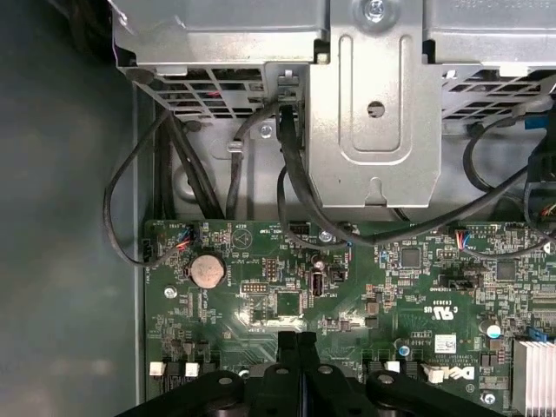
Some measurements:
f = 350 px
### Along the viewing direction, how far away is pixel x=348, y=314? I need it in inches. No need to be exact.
8 in

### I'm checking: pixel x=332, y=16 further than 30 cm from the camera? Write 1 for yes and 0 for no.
0

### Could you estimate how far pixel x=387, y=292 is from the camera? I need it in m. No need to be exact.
0.21 m

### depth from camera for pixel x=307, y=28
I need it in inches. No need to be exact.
5 in

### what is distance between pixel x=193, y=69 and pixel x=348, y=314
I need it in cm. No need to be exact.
16 cm

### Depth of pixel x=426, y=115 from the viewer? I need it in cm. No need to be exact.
12 cm

